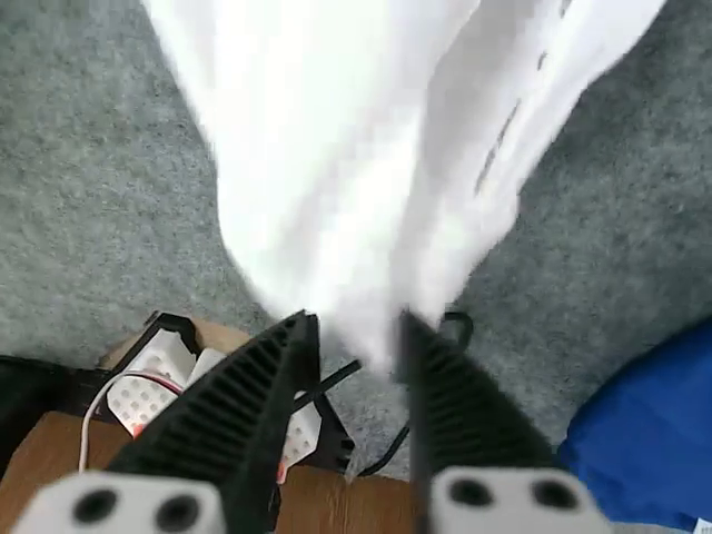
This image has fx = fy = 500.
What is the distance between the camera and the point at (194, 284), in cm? The point at (194, 284) lies at roughly 23.1 centimeters from the camera.
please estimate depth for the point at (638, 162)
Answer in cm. The point at (638, 162) has a depth from the camera of 18.2 centimeters.
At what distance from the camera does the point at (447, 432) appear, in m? Measured from the camera, the point at (447, 432) is 0.090 meters away.
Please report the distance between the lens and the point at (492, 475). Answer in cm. Along the camera's viewing axis, the point at (492, 475) is 7.7 centimeters out.
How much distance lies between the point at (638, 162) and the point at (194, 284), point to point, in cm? distance from the point at (638, 162) to the point at (194, 284) is roughly 18.7 centimeters
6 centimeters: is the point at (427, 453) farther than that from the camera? Yes.
